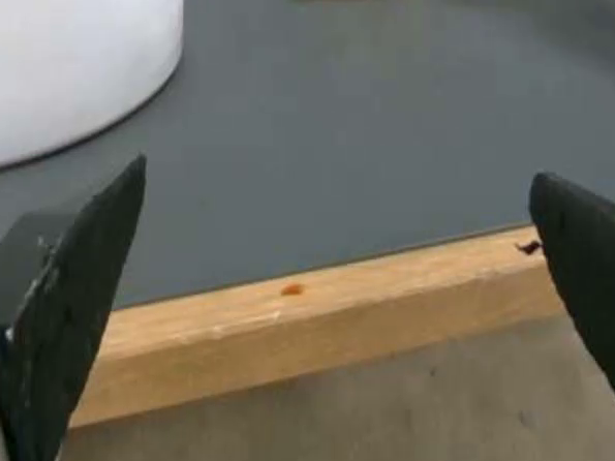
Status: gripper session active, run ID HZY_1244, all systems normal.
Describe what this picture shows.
Two dark gripper fingers are spread open over a grey surface with a light wooden edge, with part of a rounded white object at the upper left.
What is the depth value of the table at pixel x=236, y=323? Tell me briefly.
Looks like 17.1 cm.
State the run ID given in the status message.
The run ID is HZY_1244.
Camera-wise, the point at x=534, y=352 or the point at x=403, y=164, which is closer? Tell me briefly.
The point at x=403, y=164 is nearer.
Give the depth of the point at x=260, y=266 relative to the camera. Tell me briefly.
I'd estimate 18.7 cm.
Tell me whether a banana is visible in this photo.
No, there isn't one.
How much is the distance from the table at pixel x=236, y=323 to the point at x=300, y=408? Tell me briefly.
They're about 96.9 cm apart.
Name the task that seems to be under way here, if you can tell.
Unclear; the gripper is just open.
